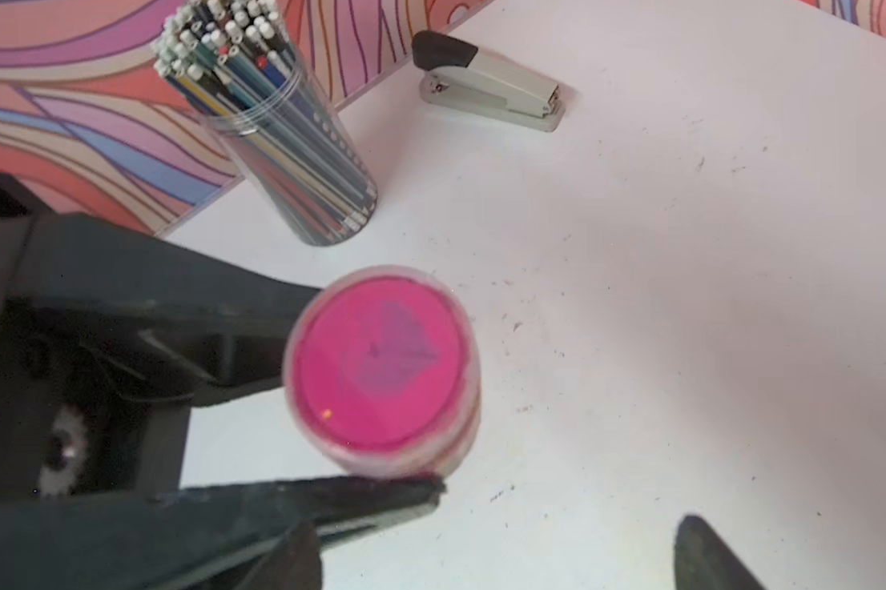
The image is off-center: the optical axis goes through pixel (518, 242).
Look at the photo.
(1) Vector, fingertips to the pink paint jar, camera axes x right, y down, z forward, millimetres.
Solution: -23, -40, 3
(2) Give the grey stapler's location relative to the fingertip point as (x, y, z) in millimetres; axes follow the camera with x right, y down, z forward.
Solution: -24, -189, 399
